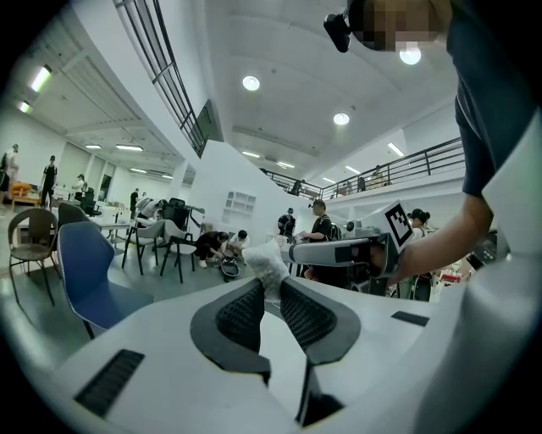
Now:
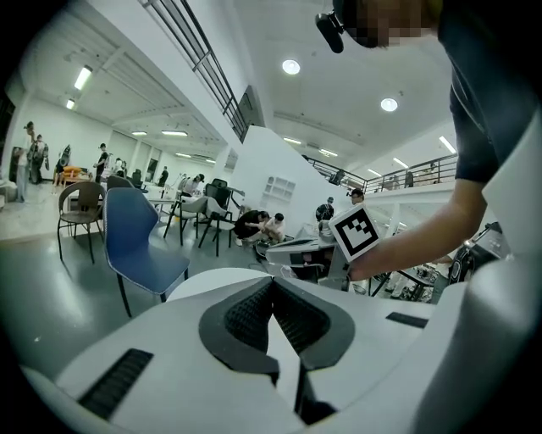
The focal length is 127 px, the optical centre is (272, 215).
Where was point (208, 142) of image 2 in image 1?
[165, 157]
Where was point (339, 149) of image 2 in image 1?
[295, 161]
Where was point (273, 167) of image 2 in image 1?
[232, 182]
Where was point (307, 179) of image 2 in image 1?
[267, 191]
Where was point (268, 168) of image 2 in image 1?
[228, 183]
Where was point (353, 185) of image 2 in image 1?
[310, 193]
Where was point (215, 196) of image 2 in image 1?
[173, 217]
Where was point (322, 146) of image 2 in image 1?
[279, 159]
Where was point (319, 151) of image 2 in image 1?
[277, 163]
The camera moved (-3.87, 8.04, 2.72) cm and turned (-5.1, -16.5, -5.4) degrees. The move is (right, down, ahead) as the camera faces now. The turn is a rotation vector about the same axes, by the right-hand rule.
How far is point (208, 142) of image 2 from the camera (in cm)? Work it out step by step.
Match in image 1: (165, 157)
Lens distortion: too large to triangulate
Depth by eye ≈ 451.7 cm
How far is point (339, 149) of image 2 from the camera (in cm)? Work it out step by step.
Match in image 1: (295, 161)
Lens distortion: too large to triangulate
Depth by eye ≈ 744.7 cm
